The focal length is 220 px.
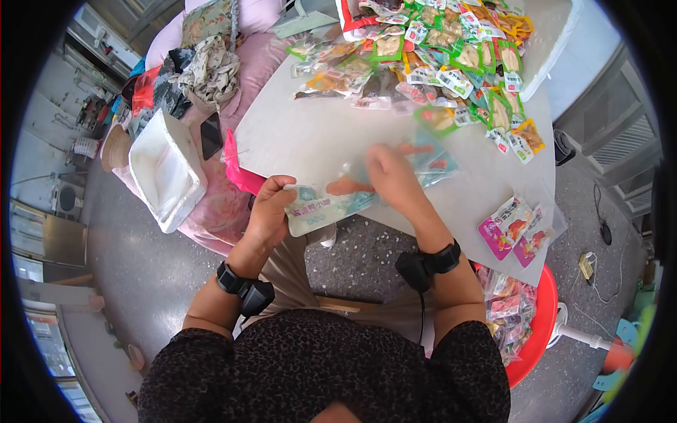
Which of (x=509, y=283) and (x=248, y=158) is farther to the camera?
(x=509, y=283)

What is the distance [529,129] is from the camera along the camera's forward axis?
1.115 ft

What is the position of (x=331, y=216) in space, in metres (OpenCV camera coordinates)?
(-0.013, 0.006, 0.321)

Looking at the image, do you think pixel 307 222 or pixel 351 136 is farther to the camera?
pixel 351 136

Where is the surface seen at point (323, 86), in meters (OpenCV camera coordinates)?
(-0.037, -0.276, 0.419)

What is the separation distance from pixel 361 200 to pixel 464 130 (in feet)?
0.918

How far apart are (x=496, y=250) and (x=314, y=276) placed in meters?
0.676

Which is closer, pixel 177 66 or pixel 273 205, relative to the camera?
pixel 273 205

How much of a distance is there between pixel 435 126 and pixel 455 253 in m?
0.251

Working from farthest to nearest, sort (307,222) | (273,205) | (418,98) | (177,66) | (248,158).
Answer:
(177,66)
(248,158)
(418,98)
(307,222)
(273,205)

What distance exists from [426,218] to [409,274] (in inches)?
3.48

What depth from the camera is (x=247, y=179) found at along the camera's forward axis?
0.454m

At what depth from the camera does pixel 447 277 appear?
0.286 meters

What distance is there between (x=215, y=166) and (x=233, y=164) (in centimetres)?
14.4

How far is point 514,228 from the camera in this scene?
310 millimetres

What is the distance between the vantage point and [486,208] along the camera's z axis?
34.4cm

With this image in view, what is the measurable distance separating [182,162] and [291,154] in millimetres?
333

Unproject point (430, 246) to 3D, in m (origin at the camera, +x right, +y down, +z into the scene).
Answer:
(0.125, 0.048, 0.278)

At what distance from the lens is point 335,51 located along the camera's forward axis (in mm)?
437

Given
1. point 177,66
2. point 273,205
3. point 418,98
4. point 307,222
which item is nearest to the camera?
point 273,205

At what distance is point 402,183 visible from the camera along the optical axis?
0.271m

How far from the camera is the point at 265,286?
29.4 cm

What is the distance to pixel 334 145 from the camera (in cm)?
42.4
